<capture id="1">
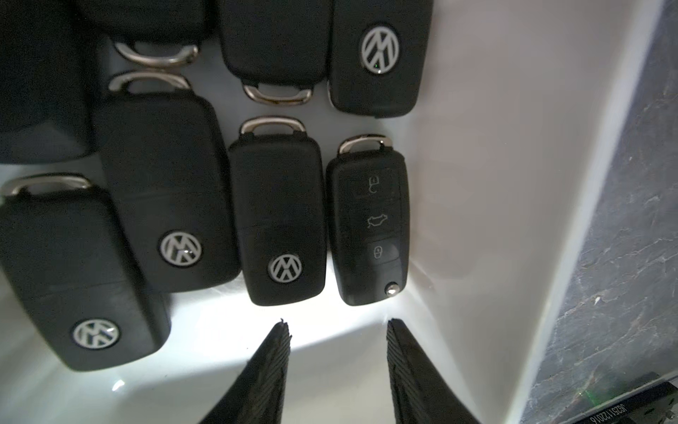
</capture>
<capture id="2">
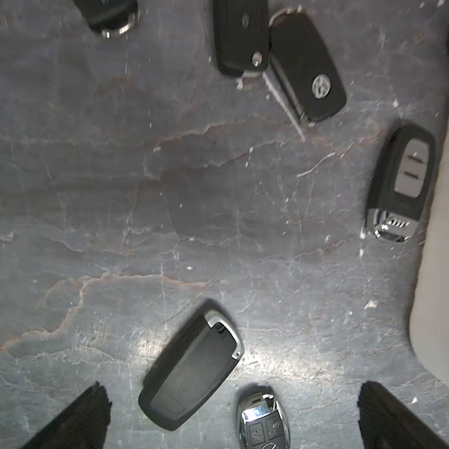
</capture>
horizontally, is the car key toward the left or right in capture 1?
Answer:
Left.
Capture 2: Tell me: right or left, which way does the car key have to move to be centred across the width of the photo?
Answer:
Left.
